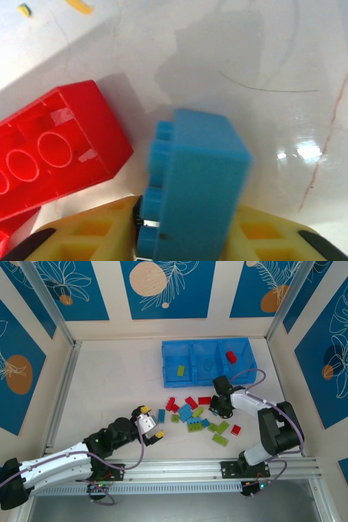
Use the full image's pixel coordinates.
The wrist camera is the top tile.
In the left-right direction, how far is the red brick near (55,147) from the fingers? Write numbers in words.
left four centimetres

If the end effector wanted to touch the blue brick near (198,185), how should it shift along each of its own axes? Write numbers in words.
right one centimetre, up four centimetres, back three centimetres

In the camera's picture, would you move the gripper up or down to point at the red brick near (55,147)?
up

